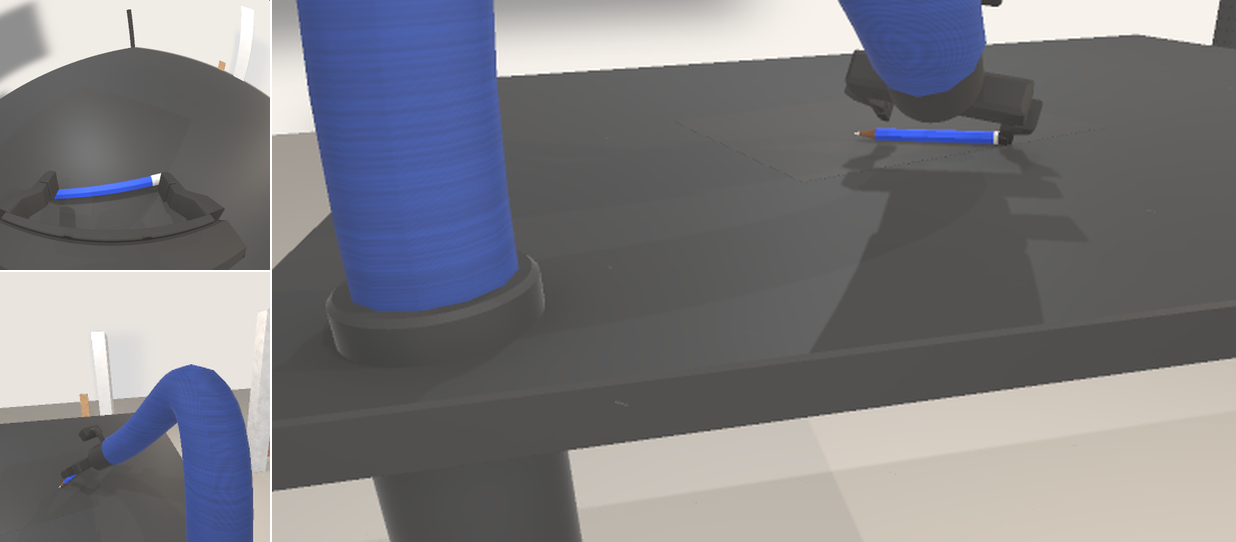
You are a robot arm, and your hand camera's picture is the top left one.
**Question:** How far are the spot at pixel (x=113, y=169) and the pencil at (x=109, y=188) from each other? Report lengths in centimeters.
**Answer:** Best guess: 2.6cm.

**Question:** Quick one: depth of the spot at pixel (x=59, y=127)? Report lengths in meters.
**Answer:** Somewhere near 0.175m.

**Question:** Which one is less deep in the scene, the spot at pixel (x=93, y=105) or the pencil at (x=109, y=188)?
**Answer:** Should be the pencil at (x=109, y=188).

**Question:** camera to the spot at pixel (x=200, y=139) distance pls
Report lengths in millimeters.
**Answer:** Roughly 159mm.

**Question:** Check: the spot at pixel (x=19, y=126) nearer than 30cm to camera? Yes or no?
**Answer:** yes

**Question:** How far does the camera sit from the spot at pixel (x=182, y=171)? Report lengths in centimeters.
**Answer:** Around 12.7cm.

